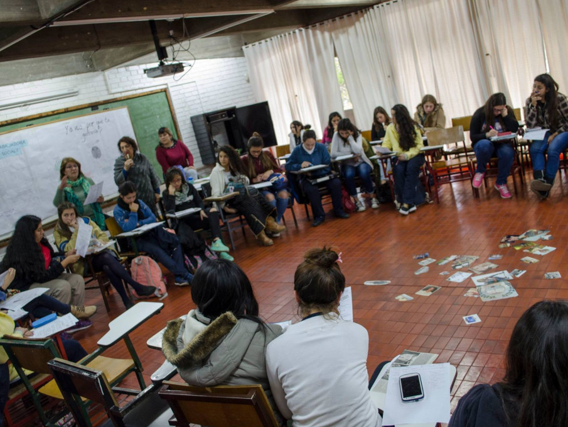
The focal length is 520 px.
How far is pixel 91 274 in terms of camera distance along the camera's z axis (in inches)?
224

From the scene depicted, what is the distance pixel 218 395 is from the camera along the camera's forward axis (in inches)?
76.0

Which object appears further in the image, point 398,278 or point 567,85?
point 567,85

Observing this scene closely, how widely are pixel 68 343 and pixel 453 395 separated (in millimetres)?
2655

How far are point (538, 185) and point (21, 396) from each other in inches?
218

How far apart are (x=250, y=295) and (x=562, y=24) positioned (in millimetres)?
7240

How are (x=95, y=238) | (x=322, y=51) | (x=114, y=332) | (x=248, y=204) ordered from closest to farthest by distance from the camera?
(x=114, y=332) → (x=95, y=238) → (x=248, y=204) → (x=322, y=51)

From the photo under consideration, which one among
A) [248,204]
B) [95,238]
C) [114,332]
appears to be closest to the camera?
[114,332]

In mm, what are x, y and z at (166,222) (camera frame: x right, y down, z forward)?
(-1432, 107, 6283)

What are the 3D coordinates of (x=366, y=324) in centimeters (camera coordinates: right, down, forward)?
(64, 86, 401)

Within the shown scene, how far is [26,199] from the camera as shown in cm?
799

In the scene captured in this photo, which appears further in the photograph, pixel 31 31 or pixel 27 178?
pixel 27 178

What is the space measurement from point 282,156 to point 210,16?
344 cm

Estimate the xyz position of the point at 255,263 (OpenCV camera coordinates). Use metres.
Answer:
(-0.35, 0.62, 6.36)

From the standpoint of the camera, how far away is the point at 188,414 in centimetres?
210

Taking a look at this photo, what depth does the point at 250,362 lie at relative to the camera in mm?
2072

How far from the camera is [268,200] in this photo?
723 centimetres

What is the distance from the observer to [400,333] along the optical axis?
12.3ft

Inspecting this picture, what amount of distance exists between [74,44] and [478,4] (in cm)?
601

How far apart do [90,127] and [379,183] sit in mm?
4953

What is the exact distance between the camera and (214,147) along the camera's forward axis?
34.1ft

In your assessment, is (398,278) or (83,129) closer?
(398,278)

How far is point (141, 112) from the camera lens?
9.71 meters
